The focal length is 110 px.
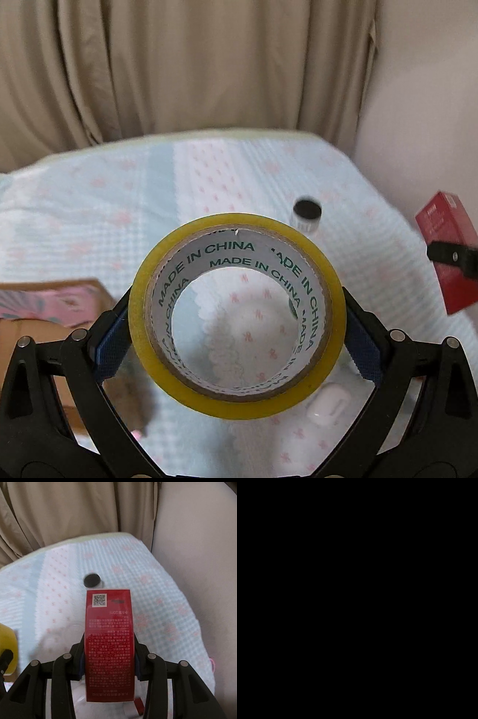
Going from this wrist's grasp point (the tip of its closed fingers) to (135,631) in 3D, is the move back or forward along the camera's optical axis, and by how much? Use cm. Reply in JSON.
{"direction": "forward", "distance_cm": 16.4}

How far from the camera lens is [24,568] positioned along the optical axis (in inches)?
16.73

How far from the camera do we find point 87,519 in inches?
20.60

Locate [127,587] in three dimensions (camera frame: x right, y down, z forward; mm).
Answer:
(31, -43, 371)

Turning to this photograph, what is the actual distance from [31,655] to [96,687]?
12.18 inches

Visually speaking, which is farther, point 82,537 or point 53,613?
point 82,537

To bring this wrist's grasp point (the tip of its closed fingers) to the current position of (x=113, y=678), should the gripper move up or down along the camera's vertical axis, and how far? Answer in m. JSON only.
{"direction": "down", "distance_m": 0.021}

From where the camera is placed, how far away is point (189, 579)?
470 mm

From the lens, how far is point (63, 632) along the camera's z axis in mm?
284

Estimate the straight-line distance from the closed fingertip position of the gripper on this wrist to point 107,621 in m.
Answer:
0.04

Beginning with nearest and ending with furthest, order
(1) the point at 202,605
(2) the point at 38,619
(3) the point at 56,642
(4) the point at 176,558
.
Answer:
(3) the point at 56,642
(2) the point at 38,619
(1) the point at 202,605
(4) the point at 176,558

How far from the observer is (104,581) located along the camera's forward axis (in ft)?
1.25

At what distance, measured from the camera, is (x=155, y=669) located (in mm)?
62

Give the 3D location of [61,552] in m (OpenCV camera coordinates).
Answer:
(-0.283, -0.247, 0.475)

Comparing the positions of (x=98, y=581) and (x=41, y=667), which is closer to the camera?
(x=41, y=667)

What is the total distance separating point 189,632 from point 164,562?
0.49 meters

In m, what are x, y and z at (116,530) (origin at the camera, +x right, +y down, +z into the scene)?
(0.000, -0.468, 0.641)

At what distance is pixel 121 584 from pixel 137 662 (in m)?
0.32

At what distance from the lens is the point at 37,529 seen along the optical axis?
477mm

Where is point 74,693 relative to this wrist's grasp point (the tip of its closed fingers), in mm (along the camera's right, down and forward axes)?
(-94, 191, 65)

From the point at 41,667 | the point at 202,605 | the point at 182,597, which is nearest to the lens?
the point at 41,667

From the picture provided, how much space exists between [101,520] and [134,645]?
72.9 centimetres

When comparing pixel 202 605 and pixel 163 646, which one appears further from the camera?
pixel 202 605

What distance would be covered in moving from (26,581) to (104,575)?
0.37 m

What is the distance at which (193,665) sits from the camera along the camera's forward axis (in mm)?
230

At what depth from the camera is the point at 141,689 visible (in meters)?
0.20

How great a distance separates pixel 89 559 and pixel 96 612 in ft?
1.35
